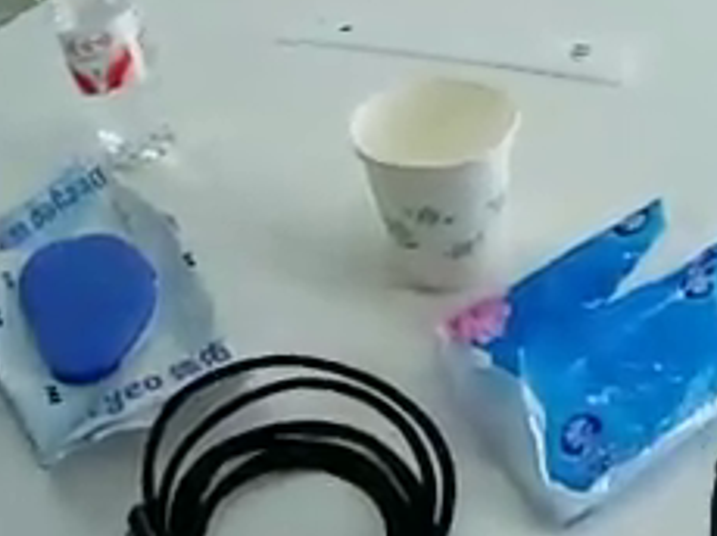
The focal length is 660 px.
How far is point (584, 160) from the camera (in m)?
0.374
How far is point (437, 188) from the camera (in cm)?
27.5
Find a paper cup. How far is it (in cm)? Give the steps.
Location: (434, 138)
Opposite edges: (419, 82), (483, 261)
Size in pixels = sqrt((483 - 419)**2 + (261 - 82)**2) = 190 px
Real size ~ 9.0 cm
Distance = focal length * real size / size in pixels = 660 * 9.0 / 190 = 31.3 cm
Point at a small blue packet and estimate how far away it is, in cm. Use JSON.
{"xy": [581, 381], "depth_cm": 22.5}
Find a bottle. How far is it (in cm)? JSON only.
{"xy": [98, 14], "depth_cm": 39.5}
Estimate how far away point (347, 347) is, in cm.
30.4
